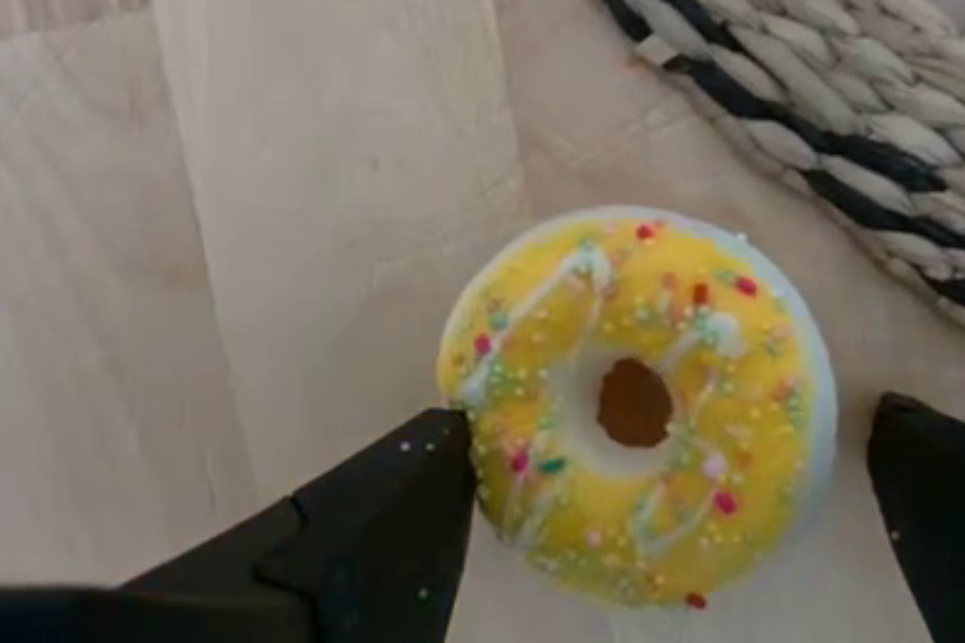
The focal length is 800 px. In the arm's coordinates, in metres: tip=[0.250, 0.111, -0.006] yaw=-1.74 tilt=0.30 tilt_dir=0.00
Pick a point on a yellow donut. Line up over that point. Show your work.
Yellow donut: pixel (634, 408)
Going straight down, the gripper lands at: (678, 427)
Error right in the picture ≈ -0.006 m
Error up in the picture ≈ 0.005 m
Picture right, in the arm's axes = (cos(yaw), sin(yaw)) = (cos(-1.74), sin(-1.74)) = (-0.168, -0.986)
Picture up, in the arm's axes = (-sin(yaw), cos(yaw)) = (0.986, -0.168)
Move = error right × picture right + error up × picture up = -0.006 × (-0.168, -0.986) + 0.005 × (0.986, -0.168) = (0.006, 0.005) m
Goal = tip + move = (0.250, 0.111) + (0.006, 0.005) = (0.256, 0.116) m
Distance to move = √(0.006² + 0.005²) = 0.008 m
Lined up already (within 0.02 m)? 0.008 < 0.02, so yes
